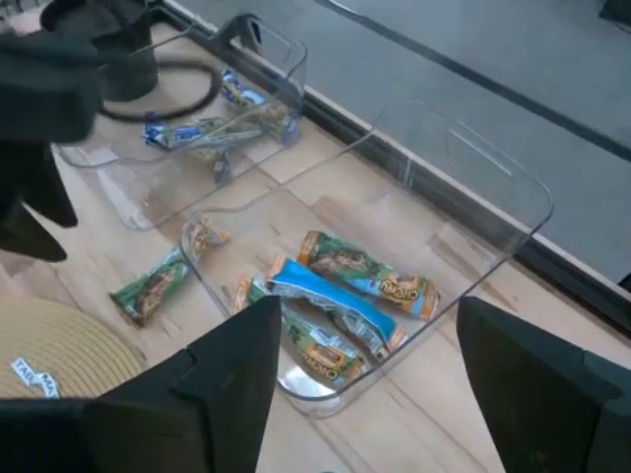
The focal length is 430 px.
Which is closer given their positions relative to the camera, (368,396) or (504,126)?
(368,396)

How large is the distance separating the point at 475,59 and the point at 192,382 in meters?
2.431

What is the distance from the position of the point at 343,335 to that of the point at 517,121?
1.857 m

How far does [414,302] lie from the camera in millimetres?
367

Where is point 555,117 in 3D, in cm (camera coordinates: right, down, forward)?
(108.5, -53.7, 188.0)

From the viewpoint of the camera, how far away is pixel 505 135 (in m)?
1.828

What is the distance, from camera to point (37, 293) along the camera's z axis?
1.339 ft

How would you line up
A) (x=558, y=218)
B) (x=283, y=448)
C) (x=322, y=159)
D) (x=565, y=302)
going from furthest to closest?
(x=558, y=218) > (x=322, y=159) > (x=565, y=302) > (x=283, y=448)

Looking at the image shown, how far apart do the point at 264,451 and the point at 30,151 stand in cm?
25.6

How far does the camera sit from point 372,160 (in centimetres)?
49.3

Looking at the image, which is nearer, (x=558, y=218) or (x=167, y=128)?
(x=167, y=128)

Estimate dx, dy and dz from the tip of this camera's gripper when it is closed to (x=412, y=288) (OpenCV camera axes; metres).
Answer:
(0.069, 0.026, 0.258)

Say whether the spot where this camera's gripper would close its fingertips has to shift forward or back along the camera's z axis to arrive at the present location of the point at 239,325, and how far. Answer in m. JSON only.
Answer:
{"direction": "back", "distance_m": 0.023}

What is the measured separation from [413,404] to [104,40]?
0.499 meters

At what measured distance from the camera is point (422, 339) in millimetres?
369

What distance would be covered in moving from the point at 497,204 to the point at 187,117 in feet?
1.267

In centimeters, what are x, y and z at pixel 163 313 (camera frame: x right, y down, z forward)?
(-13.8, 7.0, 39.3)

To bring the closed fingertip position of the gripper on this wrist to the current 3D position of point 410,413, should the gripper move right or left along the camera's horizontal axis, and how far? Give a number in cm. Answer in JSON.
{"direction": "right", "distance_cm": 6.1}

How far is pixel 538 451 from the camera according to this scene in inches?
2.81

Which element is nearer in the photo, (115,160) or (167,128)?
(167,128)

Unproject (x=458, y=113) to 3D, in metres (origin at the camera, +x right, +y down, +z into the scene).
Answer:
(0.654, -0.561, 1.927)

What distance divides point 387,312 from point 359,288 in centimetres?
3.3

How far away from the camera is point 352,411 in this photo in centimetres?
33.7

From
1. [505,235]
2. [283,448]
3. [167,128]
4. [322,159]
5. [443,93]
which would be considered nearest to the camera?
[283,448]

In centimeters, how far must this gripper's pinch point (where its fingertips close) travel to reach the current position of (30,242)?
23.7

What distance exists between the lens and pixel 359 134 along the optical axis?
0.506 metres

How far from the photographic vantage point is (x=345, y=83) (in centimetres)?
209.5
